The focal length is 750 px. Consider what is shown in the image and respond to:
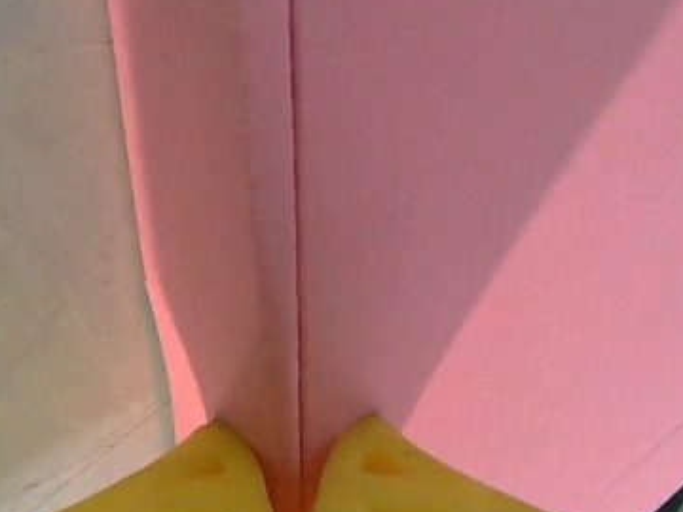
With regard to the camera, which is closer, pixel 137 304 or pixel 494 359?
pixel 137 304

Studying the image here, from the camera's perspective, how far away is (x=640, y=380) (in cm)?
17.9

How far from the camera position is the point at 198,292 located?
8.4 centimetres

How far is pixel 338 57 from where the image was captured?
66mm

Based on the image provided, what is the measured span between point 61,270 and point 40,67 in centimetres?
2.4

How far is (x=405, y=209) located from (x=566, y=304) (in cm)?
5.5

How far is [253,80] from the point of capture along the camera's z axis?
6.3 centimetres

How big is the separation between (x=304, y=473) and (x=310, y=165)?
3.6 centimetres

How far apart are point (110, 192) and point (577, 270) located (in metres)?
0.077

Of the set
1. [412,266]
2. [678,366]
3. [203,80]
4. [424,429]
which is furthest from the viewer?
[678,366]

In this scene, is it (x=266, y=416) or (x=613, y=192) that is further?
(x=613, y=192)

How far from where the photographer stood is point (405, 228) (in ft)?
0.279

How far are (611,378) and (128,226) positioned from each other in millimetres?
114

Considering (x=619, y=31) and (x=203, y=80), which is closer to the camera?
(x=203, y=80)

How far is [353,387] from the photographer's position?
9.0 centimetres

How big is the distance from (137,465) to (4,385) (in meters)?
0.029

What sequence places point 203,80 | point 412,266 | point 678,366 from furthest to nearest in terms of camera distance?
point 678,366 → point 412,266 → point 203,80

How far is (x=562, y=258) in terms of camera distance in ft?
0.389

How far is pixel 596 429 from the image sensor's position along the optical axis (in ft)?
0.565

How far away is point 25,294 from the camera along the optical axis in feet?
0.269

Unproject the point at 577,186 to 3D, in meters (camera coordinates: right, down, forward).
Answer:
(0.034, -0.010, 0.111)

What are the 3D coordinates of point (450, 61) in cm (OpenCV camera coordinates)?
(1.1, -2.0, 7.8)

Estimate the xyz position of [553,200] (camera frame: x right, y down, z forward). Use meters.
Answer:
(0.030, -0.008, 0.108)
